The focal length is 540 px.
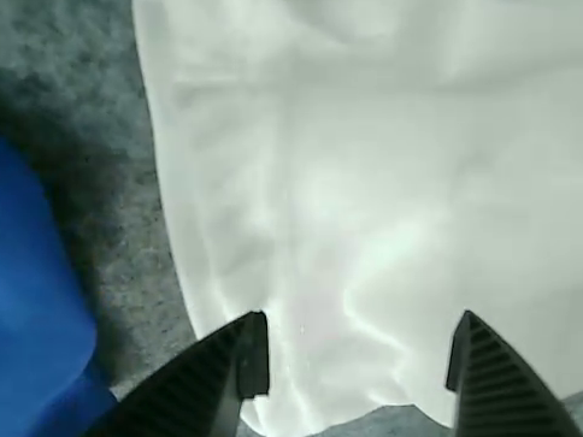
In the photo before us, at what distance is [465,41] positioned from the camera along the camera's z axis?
4.33 inches

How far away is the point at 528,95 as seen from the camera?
120 mm

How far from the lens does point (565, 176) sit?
136 mm

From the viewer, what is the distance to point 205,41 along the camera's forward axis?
0.100m

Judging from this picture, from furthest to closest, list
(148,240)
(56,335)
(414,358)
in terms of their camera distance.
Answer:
(414,358) → (148,240) → (56,335)

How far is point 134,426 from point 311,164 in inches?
2.56

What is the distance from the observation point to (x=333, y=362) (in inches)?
6.75

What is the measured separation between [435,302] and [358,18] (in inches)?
3.52

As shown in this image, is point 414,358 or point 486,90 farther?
point 414,358

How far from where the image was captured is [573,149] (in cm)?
13.1

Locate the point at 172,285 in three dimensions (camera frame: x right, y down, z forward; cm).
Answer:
(-3.1, 1.7, 14.0)

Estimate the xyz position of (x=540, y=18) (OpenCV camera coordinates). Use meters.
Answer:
(0.049, -0.039, 0.109)

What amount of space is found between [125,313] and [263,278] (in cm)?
3.7

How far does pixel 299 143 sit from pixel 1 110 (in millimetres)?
58

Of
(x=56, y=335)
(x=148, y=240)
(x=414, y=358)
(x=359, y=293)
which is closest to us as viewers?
(x=56, y=335)

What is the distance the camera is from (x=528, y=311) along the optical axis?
169 millimetres

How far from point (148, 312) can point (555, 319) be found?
0.128 meters

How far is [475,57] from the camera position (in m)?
0.112

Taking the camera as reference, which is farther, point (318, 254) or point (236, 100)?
point (318, 254)

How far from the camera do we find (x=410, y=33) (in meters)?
0.107

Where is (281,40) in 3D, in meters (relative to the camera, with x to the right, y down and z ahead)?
(-0.002, -0.033, 0.103)

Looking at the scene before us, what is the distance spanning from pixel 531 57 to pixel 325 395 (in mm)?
122

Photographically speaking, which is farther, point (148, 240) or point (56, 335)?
point (148, 240)
